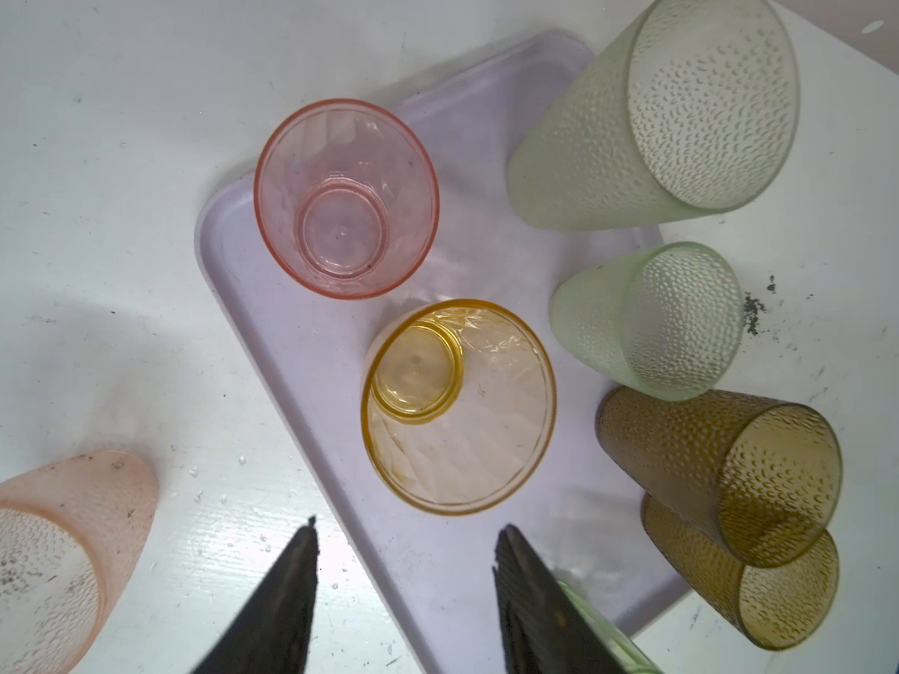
If the robot picked up the frosted tumbler near (719, 90), it would carry it to the tray near (307, 335) by moving it to the left in the frame.
The tray near (307, 335) is the target; the vertical direction the frosted tumbler near (719, 90) needs to travel in the image is down.
